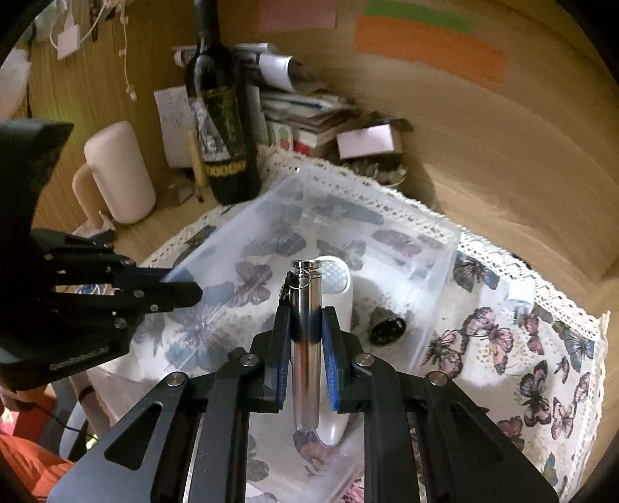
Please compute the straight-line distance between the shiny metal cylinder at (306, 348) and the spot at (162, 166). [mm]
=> About 398 mm
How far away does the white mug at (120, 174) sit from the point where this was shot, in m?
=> About 0.245 m
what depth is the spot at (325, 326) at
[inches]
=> About 4.0 in
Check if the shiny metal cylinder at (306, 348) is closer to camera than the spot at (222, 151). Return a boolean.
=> True
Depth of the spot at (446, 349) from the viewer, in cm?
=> About 17.8 cm
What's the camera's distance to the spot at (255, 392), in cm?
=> About 6.6 cm
